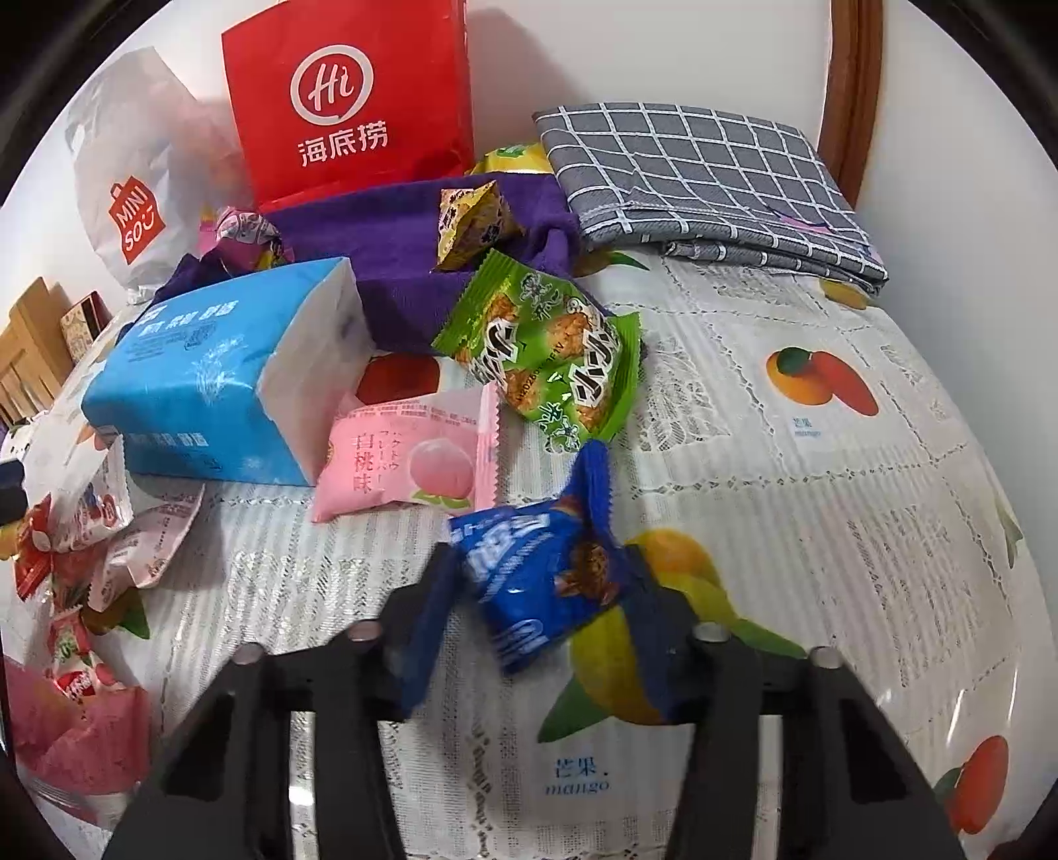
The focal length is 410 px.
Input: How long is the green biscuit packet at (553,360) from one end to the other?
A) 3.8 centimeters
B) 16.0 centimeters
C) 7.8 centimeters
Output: C) 7.8 centimeters
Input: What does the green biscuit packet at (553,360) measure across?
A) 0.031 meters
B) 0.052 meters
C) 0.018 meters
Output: B) 0.052 meters
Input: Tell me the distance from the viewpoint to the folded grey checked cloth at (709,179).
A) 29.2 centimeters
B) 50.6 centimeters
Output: A) 29.2 centimeters
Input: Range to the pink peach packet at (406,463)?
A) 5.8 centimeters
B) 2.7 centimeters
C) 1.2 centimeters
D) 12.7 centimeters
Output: D) 12.7 centimeters
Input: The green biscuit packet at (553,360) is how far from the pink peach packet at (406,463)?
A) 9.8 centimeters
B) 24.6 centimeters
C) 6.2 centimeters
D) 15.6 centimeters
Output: C) 6.2 centimeters
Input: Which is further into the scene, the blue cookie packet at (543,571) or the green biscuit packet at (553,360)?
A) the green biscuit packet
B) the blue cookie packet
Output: A) the green biscuit packet
